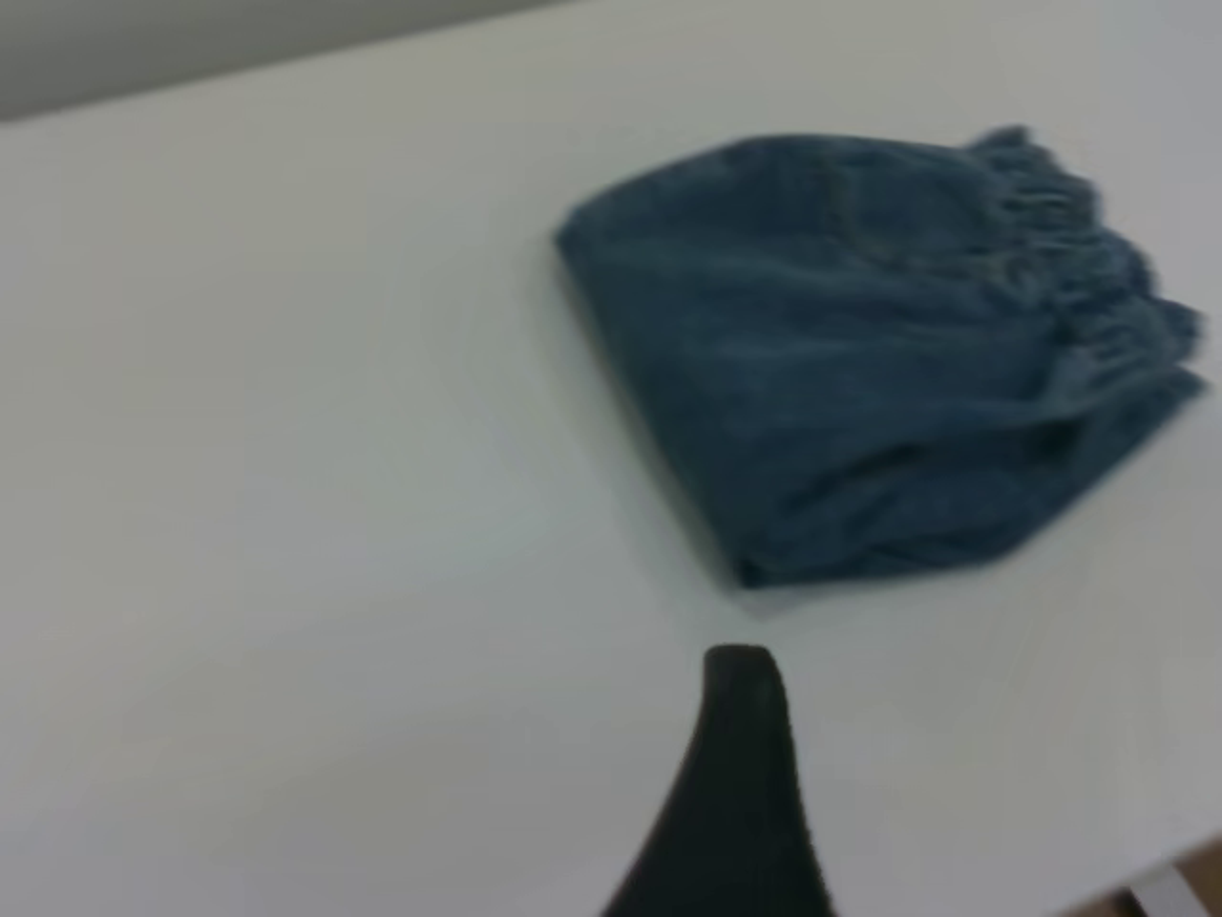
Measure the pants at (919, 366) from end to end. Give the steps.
Physical size ~ 22.4 cm
Endpoints: (791, 134), (1018, 545)
Size in pixels = sqrt((1018 - 791)**2 + (545 - 134)**2) = 470 px
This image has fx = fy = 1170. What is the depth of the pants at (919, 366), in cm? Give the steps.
Distance = focal length * physical size / size in pixels = 1170 * 22.4 / 470 = 55.8 cm
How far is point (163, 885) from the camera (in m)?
0.417
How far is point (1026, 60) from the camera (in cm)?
72.5
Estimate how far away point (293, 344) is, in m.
0.566
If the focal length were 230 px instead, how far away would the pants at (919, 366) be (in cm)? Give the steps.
Distance = focal length * physical size / size in pixels = 230 * 22.4 / 470 = 11.0 cm
